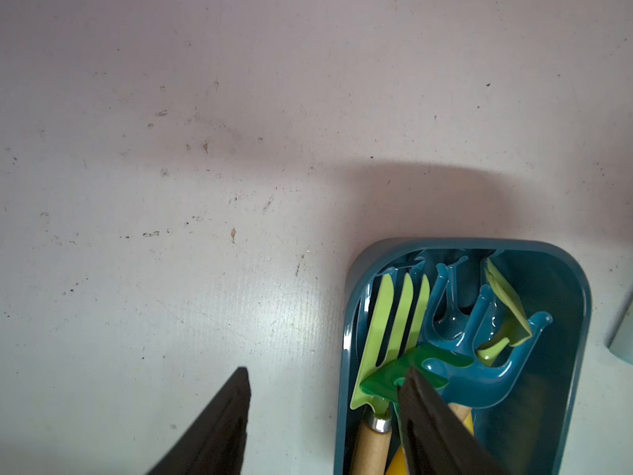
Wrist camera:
distance camera the point at (145, 197) -> 19.9 cm
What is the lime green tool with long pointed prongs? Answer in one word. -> Fork
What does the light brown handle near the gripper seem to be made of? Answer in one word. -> Wood
Measure the straight-line distance from the point at (529, 213) to the lime fork at pixel (370, 353). -> 17.7 cm
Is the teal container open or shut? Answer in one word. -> Open
Is the point at (48, 217) nearer than 40 cm to the camera or not? Yes or no? -> yes
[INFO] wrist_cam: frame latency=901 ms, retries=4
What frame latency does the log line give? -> The log line gives a frame latency of 901 ms.
